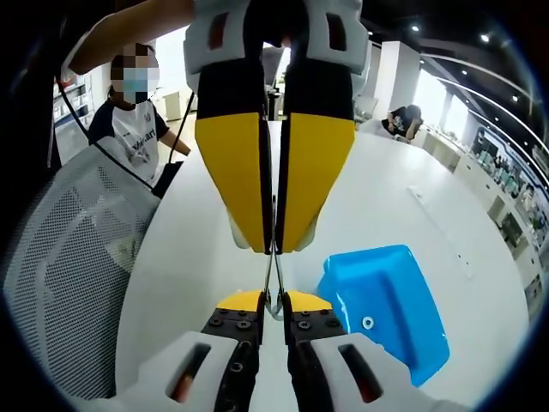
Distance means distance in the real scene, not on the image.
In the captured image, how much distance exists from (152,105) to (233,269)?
0.87 m

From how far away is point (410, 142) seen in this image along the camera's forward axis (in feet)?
5.39

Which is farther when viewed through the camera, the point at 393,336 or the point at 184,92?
the point at 184,92

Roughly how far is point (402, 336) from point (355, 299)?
88 mm

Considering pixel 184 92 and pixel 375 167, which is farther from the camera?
pixel 184 92

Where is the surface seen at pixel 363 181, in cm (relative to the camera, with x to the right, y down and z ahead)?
(20.5, -6.7, 39.2)

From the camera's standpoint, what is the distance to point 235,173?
0.05 meters

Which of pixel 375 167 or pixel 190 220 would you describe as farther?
pixel 375 167

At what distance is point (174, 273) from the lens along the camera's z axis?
0.634ft

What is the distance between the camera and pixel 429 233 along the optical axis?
279 mm

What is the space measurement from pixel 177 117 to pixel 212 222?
4.21 metres

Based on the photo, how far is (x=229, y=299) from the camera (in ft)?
0.29

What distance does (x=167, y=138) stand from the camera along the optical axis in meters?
0.76

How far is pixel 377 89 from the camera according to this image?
300.4 centimetres

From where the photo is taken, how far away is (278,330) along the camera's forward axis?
0.16 metres

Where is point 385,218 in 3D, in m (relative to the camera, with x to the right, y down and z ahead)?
(0.207, 0.016, 0.301)

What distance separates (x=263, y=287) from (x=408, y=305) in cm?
18.7

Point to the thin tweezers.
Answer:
(273, 275)
